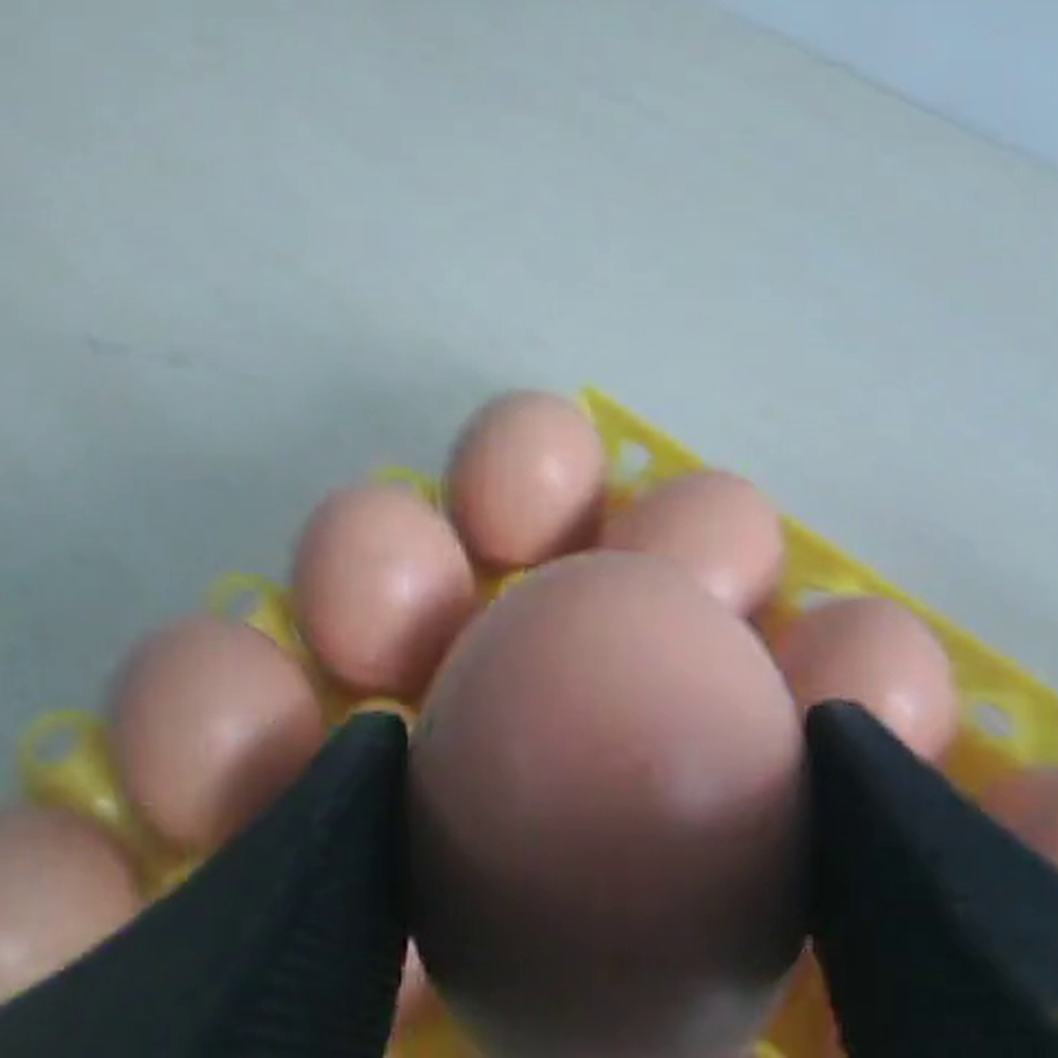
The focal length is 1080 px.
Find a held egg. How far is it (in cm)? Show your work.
Location: (602, 660)
Opposite edges: (406, 804), (805, 804)
Span in the image = 805 - 406 = 399 px
Actual span ≈ 3.8 cm
Depth = focal length * actual span / span in the image = 1080 * 3.8 / 399 = 10.3 cm
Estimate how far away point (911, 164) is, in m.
0.473
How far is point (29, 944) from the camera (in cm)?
19.0
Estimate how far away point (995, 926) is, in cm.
7.4
